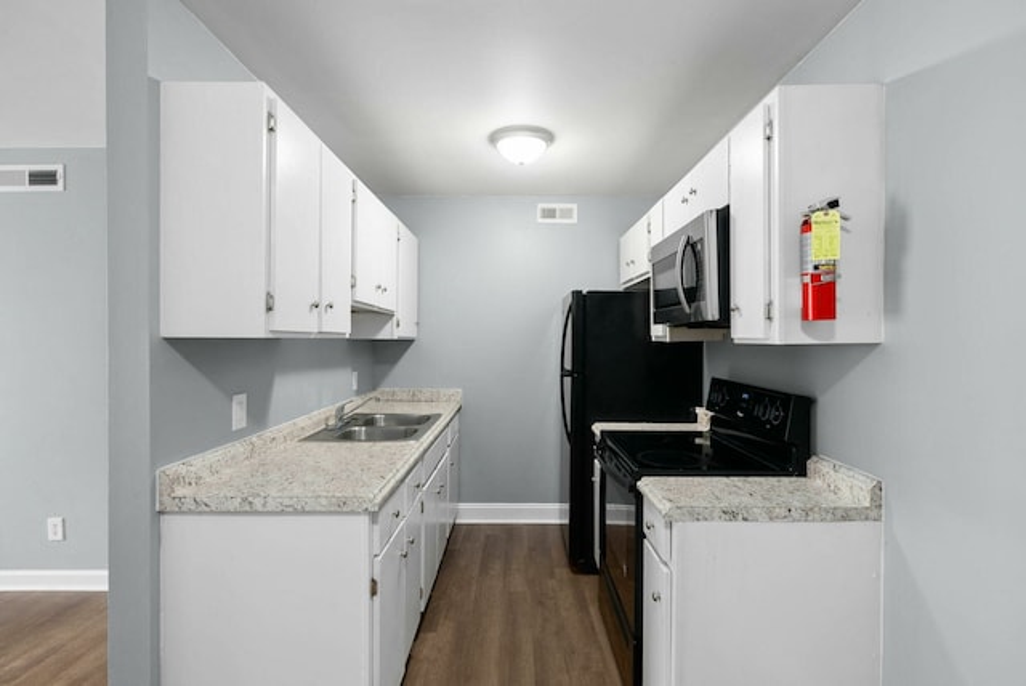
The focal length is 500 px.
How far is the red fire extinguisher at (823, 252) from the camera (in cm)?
148.2
